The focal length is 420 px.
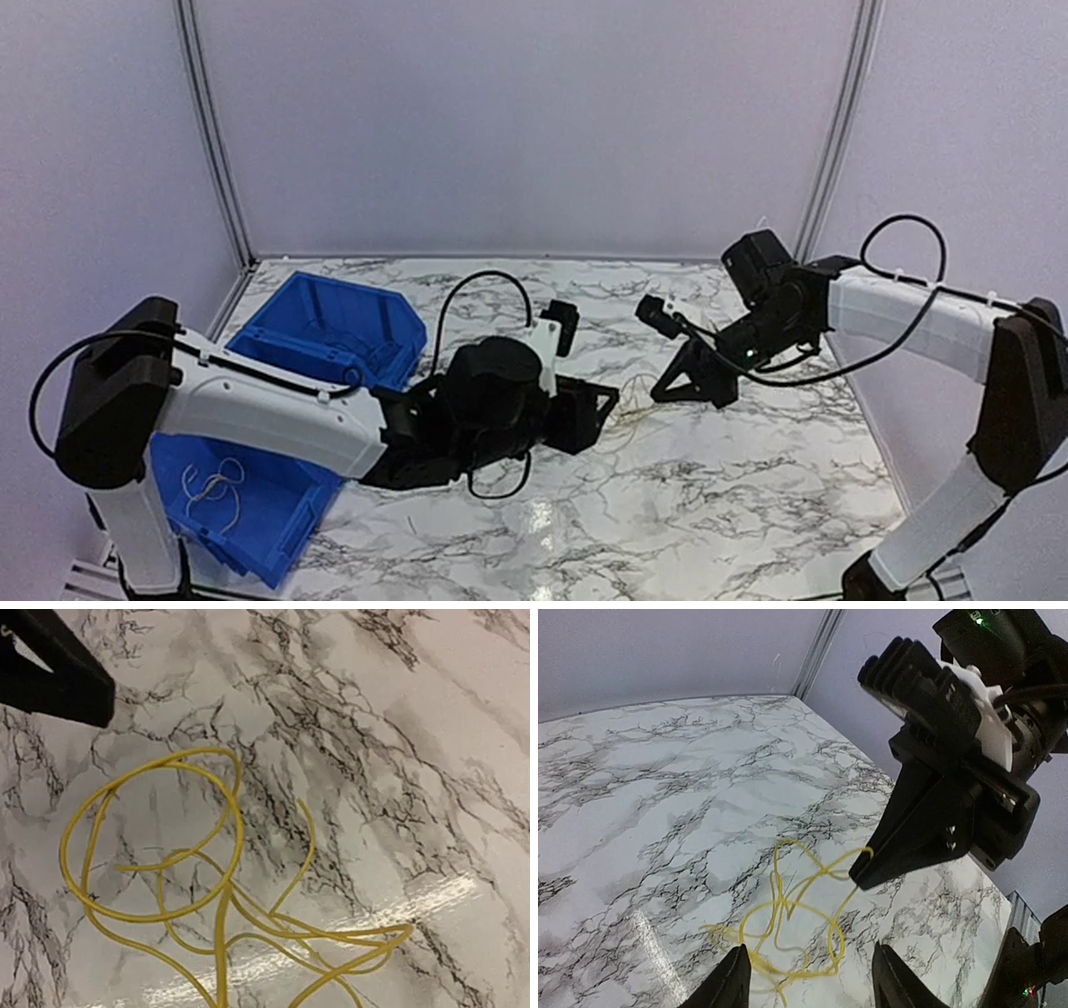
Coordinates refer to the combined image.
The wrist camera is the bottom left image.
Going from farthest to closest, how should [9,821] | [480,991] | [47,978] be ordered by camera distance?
[9,821], [47,978], [480,991]

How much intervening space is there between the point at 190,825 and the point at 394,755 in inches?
5.17

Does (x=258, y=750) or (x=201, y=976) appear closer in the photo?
(x=201, y=976)

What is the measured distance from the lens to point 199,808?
25.4cm

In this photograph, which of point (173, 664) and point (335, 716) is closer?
point (335, 716)

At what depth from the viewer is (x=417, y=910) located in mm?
215

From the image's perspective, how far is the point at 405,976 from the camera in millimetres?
204

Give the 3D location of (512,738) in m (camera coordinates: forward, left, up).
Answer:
(0.240, -0.162, 0.047)

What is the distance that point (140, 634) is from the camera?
0.316 meters

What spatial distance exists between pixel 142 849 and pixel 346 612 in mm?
227

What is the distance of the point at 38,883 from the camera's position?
0.252 metres

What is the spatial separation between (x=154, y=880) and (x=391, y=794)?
149mm

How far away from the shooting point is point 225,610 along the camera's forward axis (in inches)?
12.19

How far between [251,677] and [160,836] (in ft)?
0.409

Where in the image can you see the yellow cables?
(221,985)

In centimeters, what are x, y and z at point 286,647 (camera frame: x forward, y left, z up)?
(28.8, -1.7, 11.6)

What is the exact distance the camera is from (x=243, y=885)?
0.766ft

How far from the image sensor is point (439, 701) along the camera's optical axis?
0.256 meters
